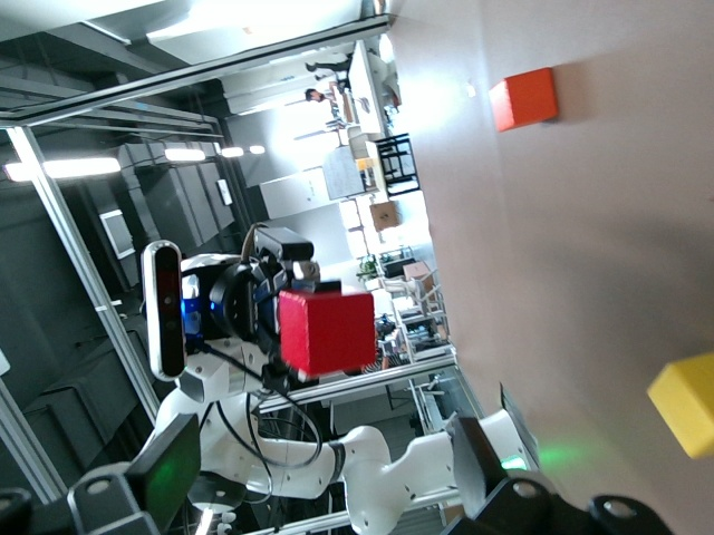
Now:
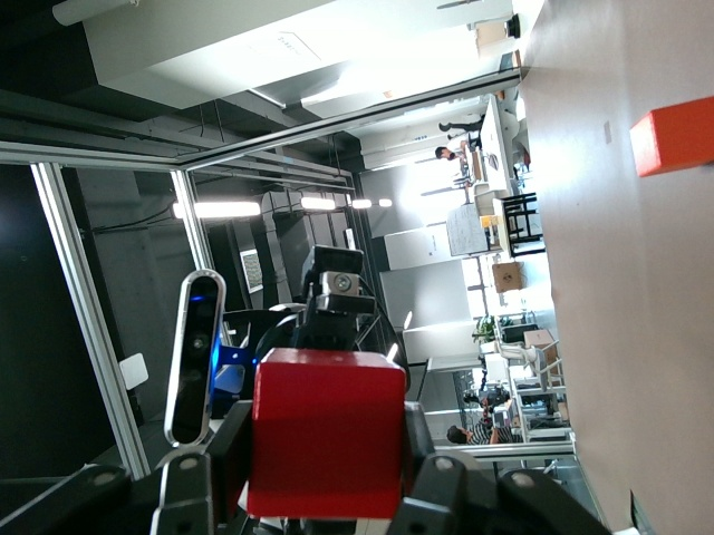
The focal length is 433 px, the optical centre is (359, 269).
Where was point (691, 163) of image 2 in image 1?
[534, 120]
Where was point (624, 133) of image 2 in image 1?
[483, 89]
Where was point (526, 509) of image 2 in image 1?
on the gripper
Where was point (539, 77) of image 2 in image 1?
[406, 26]
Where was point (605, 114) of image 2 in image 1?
[467, 70]
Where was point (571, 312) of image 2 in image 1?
[446, 245]
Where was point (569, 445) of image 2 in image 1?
[450, 358]
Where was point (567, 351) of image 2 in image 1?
[445, 279]
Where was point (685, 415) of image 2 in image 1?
[536, 316]
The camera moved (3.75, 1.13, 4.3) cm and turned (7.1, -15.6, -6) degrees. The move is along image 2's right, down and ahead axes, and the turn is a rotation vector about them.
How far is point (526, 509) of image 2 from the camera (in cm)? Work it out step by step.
Match in image 1: it moves with the camera, so can't triangulate
Depth by eye ≈ 9.7 cm
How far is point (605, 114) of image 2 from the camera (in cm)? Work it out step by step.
Match in image 1: (467, 70)
Lens distortion: small
Without the rotation = (467, 70) rotated by (-7.1, 15.6, 6) degrees = (616, 132)
Parallax in y = 132 - 114 = 18 px
Pixels from centre = 132 - 269 = -137 px
Depth = (focal length · move down - pixels from centre · move ahead) / parallax = (433 · 1.13 - (-137) · 4.3) / 18 = (489.29 - (-589.1)) / 18 = 1078.39 / 18 = 59.9 cm
